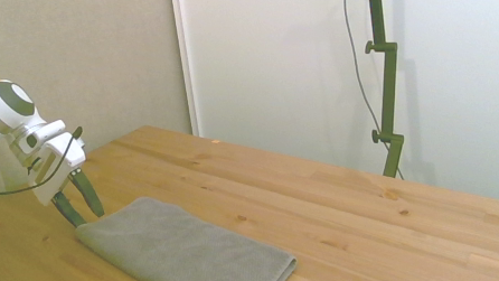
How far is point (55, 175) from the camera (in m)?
0.868
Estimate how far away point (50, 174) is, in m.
0.878
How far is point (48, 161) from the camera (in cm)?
87.3
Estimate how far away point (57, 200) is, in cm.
91.0
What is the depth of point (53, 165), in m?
0.862
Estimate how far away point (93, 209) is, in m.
0.841
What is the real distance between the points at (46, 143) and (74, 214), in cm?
17.4
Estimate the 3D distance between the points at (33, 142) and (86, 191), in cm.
14.0
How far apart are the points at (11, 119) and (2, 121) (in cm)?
1.5
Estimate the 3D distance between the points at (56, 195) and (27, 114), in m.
0.186
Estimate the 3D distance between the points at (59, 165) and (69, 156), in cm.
4.0
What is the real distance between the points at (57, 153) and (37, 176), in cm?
12.1
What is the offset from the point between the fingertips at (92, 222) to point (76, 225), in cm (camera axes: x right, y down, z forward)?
-3.7, 1.3, 2.0
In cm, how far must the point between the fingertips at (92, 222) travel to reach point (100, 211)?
4.8
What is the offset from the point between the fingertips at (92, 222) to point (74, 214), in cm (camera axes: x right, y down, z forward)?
-4.5, -0.6, 3.2
